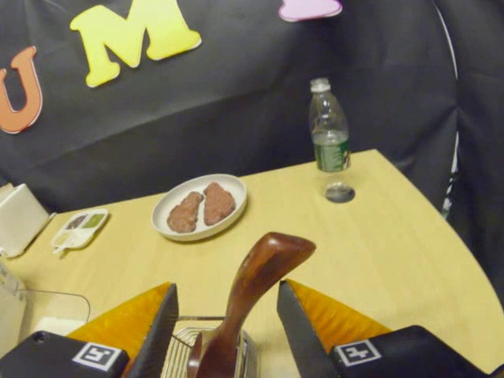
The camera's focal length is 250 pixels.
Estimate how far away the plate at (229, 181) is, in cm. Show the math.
True size: about 20.2 cm
Edge pixels: (152, 225), (246, 191)
Size in the image = sqrt((246 - 152)^2 + (225 - 191)^2) = 100 px
Depth = focal length * true size / size in the image = 250 * 20.2 / 100 = 50.5 cm
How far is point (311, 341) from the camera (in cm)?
8.3
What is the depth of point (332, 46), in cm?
49.2
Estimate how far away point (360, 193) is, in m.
0.397
